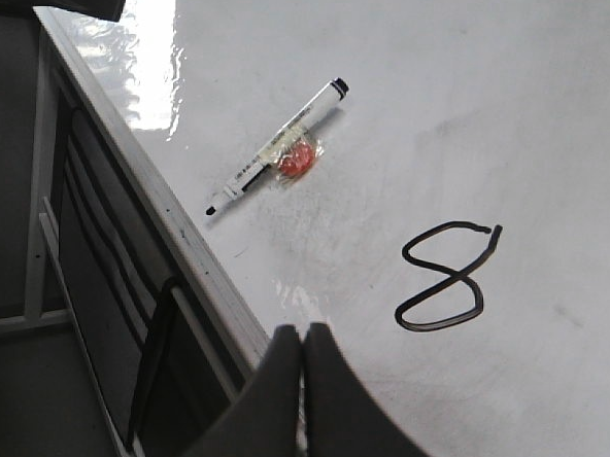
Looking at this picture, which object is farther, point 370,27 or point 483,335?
point 370,27

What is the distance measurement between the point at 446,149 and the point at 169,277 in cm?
27.7

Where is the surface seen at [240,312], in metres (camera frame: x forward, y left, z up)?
(0.331, 0.042, -0.055)

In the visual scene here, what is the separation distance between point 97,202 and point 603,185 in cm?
55.5

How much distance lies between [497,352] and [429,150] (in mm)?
137

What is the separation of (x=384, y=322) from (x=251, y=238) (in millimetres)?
118

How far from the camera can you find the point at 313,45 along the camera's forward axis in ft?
1.424

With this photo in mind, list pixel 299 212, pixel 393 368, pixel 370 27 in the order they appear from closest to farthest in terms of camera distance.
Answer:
pixel 393 368 → pixel 299 212 → pixel 370 27

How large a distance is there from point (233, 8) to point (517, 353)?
1.398 feet

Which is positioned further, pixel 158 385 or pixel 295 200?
pixel 158 385

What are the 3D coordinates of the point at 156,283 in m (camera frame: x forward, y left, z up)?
(0.500, 0.147, -0.054)

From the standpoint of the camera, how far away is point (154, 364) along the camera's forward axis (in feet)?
1.843

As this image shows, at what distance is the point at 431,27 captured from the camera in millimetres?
384

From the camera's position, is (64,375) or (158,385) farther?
(64,375)

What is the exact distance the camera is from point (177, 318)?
0.498 m

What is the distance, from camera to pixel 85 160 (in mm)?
657

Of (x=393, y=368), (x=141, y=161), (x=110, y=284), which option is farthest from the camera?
(x=110, y=284)

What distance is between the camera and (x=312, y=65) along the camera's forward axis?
42.3 cm

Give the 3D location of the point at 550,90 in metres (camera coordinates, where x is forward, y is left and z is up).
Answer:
(0.316, -0.153, 0.086)

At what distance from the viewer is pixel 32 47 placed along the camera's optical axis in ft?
2.896

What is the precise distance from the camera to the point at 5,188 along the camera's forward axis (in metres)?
1.011

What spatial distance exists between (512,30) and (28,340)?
1.271 m

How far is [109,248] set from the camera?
2.024 feet
